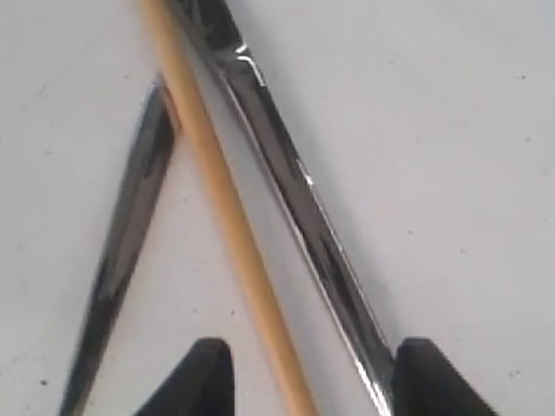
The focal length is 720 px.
Q1. Depth of the wooden chopstick at x=222, y=193 from the viewer?
A: 35.5 centimeters
B: 18.4 centimeters
A1. B: 18.4 centimeters

Q2. Along the viewing direction, how far away is the fork at x=123, y=245?
A: 28.7 centimeters
B: 10.8 centimeters
C: 17.6 centimeters
D: 6.6 centimeters
A2. C: 17.6 centimeters

Q3. For this image, determine the depth of the steel knife at x=276, y=157.
A: 10.0 centimeters
B: 19.0 centimeters
A3. B: 19.0 centimeters

Q4. Looking at this photo, is the surface at x=180, y=356 or the surface at x=467, y=356 farther from where the picture was taken?
A: the surface at x=467, y=356
B: the surface at x=180, y=356
A4. A: the surface at x=467, y=356

Q5. does the camera sit more than 30 centimeters from the surface at x=146, y=250
A: Yes
B: No
A5. B: No

Q6. How far are the surface at x=467, y=356 and the fork at x=123, y=245 from each other?
A: 5.9 centimeters
B: 10.3 centimeters
C: 17.9 centimeters
A6. B: 10.3 centimeters

